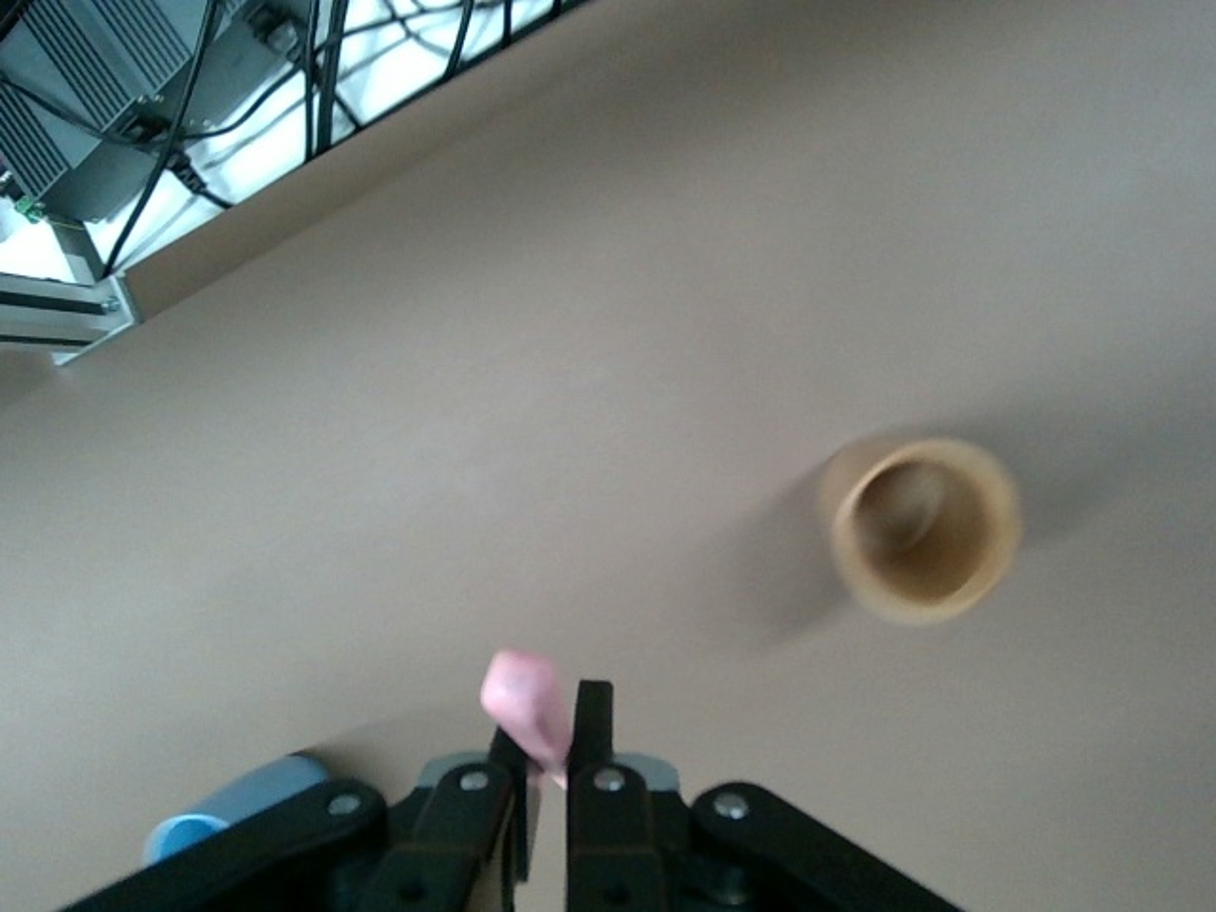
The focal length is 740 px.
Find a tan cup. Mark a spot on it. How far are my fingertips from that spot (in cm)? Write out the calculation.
Where the fingertips would meet: pixel (564, 726), depth ~ 16.4 cm
Tan cup: pixel (922, 517), depth ~ 45.6 cm
Ahead = object depth - fingertip depth = 45.6 - 16.4 = 29.2 cm
Right of the fingertips ~ 20.3 cm
Down from the fingertips ~ -2.3 cm
Total distance = sqrt(ahead**2 + right**2 + down**2) = sqrt(29.2**2 + 20.3**2 + (-2.3)**2) = 35.6 cm
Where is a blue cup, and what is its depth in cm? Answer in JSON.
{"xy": [272, 783], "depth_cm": 51.5}
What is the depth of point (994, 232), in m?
0.439
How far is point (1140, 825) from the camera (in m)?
0.460
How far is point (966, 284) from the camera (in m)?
0.445
